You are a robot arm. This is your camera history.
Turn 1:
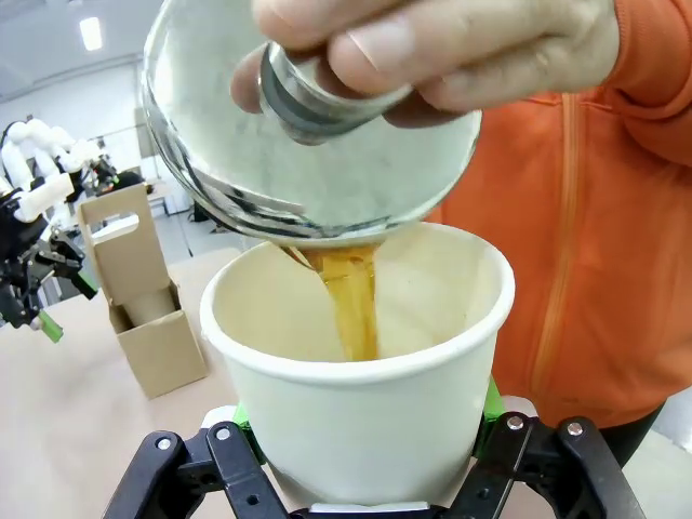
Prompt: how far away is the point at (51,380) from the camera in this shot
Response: Approx. 0.439 meters

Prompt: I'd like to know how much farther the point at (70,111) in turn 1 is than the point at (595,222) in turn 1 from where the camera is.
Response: Approx. 4.147 meters

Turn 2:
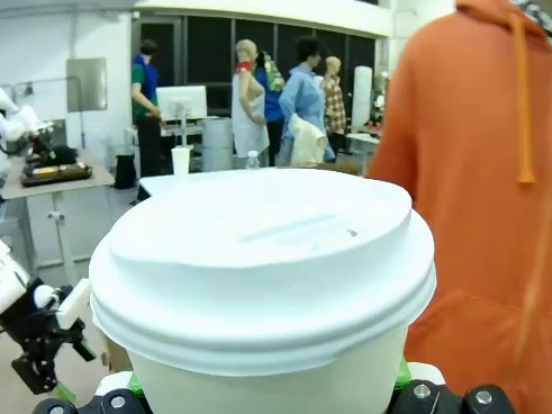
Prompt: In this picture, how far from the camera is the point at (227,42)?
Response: Approx. 6.053 meters

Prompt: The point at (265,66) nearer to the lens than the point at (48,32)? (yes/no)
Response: Yes

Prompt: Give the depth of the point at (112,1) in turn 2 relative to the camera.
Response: Approx. 4.881 meters

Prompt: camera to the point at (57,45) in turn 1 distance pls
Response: Approx. 2.936 meters

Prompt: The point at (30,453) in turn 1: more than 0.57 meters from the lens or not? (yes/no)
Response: No

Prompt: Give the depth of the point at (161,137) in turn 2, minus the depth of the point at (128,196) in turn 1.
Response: 3.935 meters

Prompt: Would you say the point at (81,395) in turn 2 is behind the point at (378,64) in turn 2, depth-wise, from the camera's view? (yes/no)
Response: No

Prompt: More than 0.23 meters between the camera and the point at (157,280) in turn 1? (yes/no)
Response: Yes

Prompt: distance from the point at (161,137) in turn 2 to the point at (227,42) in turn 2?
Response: Approx. 2.547 meters

